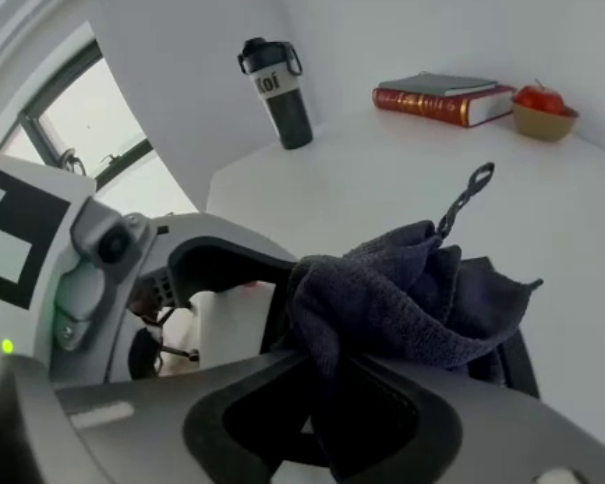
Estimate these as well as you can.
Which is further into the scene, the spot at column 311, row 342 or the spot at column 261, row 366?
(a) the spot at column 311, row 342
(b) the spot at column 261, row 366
(a)
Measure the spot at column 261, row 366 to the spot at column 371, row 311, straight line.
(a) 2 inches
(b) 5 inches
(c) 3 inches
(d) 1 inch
(a)
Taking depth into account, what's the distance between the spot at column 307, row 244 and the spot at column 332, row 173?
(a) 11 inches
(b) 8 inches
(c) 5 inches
(c)
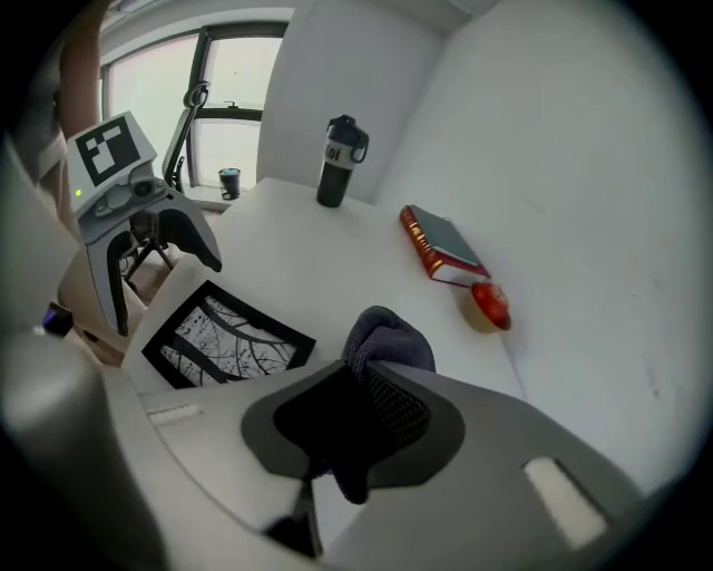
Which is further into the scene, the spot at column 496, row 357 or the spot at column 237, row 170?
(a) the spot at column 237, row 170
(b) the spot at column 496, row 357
(a)
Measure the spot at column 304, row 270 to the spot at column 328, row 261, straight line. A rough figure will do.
2 inches
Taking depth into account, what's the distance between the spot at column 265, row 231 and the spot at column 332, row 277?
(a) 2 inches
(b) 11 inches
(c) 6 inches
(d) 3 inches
(c)
